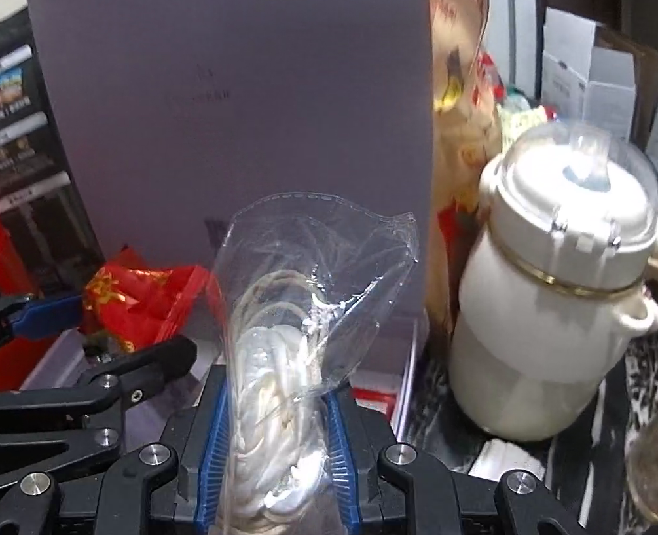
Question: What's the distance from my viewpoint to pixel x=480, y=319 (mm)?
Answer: 176

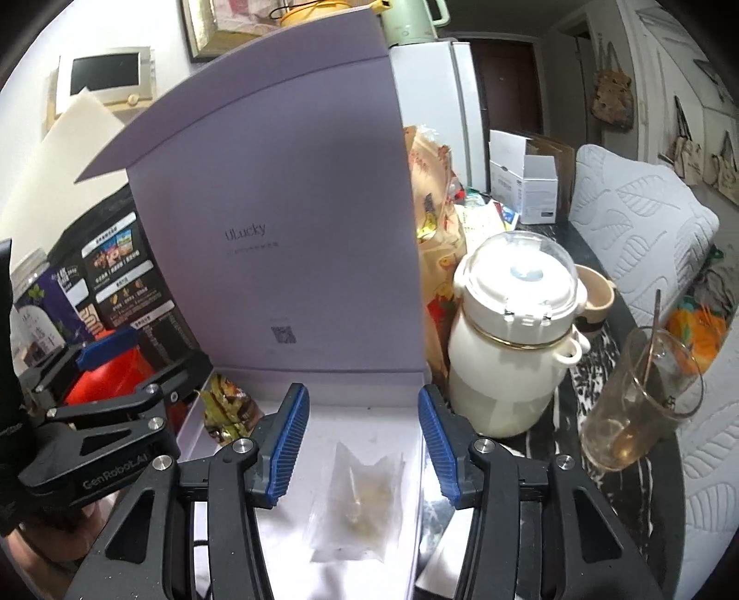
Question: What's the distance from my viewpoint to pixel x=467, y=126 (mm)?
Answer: 615

